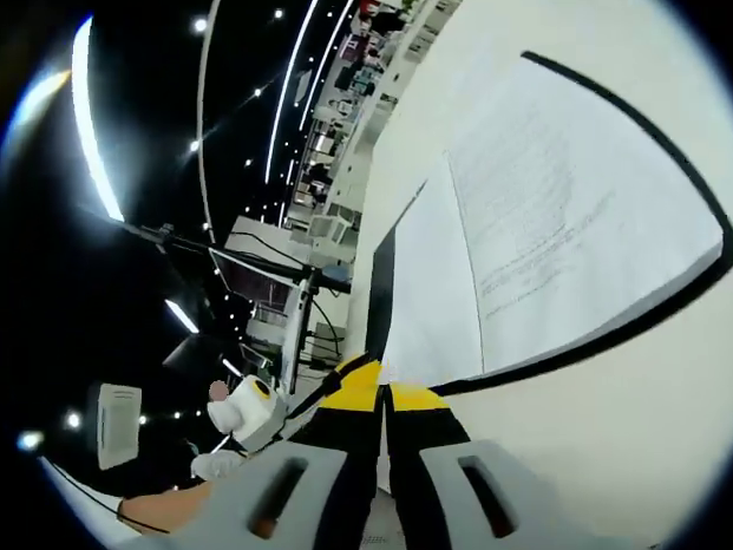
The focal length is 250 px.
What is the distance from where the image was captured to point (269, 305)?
0.777 metres

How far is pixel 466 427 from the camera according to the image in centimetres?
16.7

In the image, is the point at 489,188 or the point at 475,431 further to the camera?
the point at 489,188

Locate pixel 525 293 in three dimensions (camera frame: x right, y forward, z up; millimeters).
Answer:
(109, 146, -12)

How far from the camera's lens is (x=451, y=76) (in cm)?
38.5

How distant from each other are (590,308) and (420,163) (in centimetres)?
41.2

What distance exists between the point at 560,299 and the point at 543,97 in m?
0.190

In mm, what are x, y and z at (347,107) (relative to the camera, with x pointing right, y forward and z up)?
(-490, 4916, 3932)

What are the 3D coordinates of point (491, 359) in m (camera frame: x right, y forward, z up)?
(0.091, 0.159, -0.062)

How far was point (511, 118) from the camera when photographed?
187mm

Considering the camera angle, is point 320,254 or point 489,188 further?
point 320,254

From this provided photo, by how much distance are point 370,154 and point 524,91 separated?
2684 millimetres

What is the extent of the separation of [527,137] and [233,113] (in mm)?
4445

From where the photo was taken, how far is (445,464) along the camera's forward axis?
0.048 metres

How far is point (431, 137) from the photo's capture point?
0.412 m

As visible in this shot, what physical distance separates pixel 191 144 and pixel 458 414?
3.543 metres

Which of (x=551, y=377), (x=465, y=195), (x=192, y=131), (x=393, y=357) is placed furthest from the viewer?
(x=192, y=131)

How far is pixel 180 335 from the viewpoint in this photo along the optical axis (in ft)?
10.530

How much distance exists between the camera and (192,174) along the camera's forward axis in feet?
8.622

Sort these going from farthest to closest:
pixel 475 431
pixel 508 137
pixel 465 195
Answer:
pixel 465 195, pixel 508 137, pixel 475 431

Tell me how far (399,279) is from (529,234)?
0.799 feet

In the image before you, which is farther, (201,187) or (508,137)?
(201,187)

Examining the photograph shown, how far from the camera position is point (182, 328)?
3.256 m
